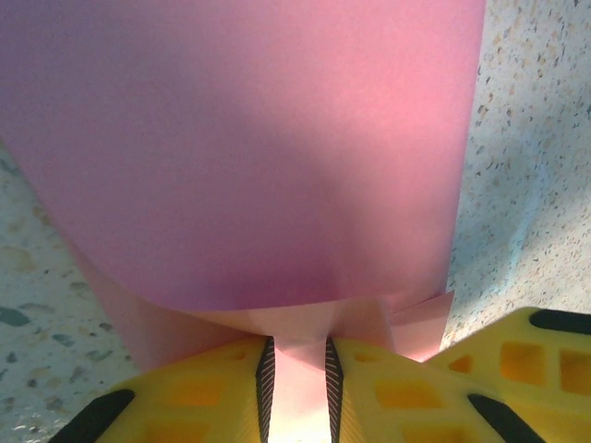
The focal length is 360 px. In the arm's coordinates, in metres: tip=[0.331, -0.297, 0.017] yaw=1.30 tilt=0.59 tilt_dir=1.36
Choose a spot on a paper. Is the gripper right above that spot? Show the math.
Paper: pixel (249, 148)
Spot straight below the gripper: (291, 343)
Error right in the image ~ -0.009 m
Error up in the image ~ 0.054 m
Image right, in the arm's axes = (cos(yaw), sin(yaw)) = (cos(1.30), sin(1.30)) = (0.267, 0.964)
Image up, in the arm's axes = (-sin(yaw), cos(yaw)) = (-0.964, 0.267)
Move = error right * image right + error up * image up = -0.009 * (0.267, 0.964) + 0.054 * (-0.964, 0.267) = (-0.054, 0.006) m
Target = tip + move = (0.331, -0.297) + (-0.054, 0.006) = (0.277, -0.291) m
Length of the move = sqrt((-0.054)**2 + 0.006**2) = 0.054 m
Lined up (within 0.02 m)? 0.054 >= 0.02, so no
